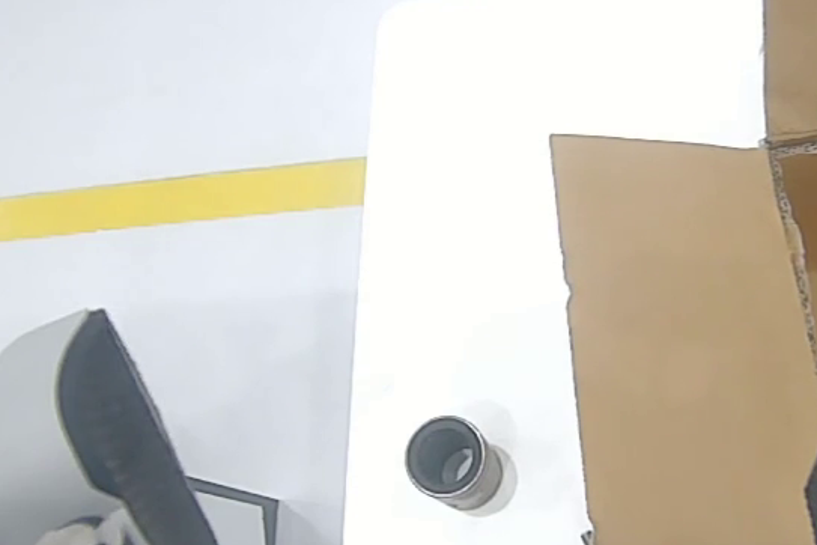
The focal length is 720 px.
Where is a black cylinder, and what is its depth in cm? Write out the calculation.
Pixel: (456, 462)
Endpoints: (425, 494), (483, 437)
Span in the image = √((483 - 425)² + (494 - 437)²) = 81 px
Physical span ≈ 4.9 cm
Depth = focal length × physical span / span in the image = 720 × 4.9 / 81 = 43.6 cm
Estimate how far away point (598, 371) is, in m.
0.317
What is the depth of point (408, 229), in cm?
58.0
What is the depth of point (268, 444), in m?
1.177
